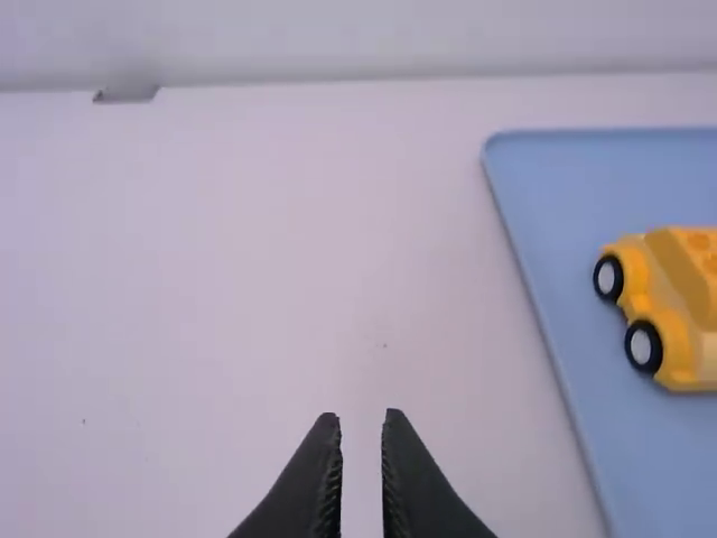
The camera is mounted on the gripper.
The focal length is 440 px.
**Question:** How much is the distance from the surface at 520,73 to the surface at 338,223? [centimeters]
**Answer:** approximately 35 cm

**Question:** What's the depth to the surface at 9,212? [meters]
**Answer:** approximately 0.35 m

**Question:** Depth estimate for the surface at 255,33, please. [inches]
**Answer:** approximately 19 in

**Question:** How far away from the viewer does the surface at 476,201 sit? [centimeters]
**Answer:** approximately 34 cm

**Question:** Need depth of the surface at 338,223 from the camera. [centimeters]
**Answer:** approximately 33 cm

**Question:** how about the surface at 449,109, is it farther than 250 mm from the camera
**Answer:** yep

